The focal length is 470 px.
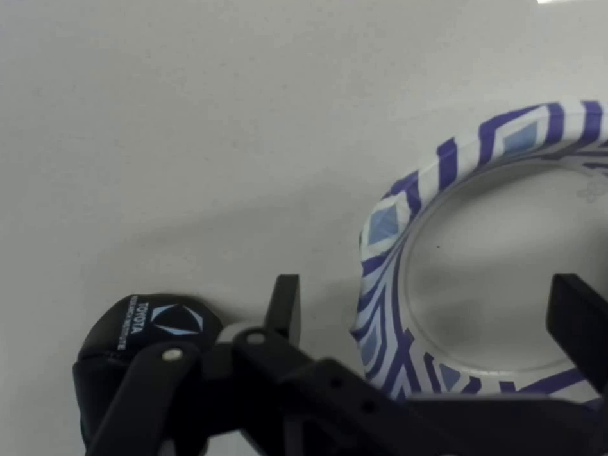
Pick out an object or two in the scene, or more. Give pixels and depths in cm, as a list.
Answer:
- patterned paper bowl (528, 266): 19.2 cm

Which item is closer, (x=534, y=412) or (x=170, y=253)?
(x=534, y=412)

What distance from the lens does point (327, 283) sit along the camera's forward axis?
0.202 m

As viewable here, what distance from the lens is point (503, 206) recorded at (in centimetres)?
18.3

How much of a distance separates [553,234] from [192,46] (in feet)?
0.514

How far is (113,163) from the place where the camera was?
0.623 feet

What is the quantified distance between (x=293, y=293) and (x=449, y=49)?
0.331 ft

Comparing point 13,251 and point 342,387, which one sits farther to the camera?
point 13,251

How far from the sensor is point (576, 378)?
0.198 m

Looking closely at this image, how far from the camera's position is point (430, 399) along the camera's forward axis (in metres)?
0.095

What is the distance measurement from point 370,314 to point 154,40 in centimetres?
12.3

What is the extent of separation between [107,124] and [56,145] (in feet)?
0.075

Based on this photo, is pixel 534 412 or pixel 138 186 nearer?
pixel 534 412

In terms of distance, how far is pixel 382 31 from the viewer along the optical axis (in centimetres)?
16.3

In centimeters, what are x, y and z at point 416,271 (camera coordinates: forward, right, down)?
(19.6, 4.8, 1.9)

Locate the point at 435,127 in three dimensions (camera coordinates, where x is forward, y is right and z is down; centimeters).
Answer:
(17.3, 4.9, -3.8)

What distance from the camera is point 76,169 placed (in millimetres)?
192

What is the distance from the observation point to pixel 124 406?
0.308 feet
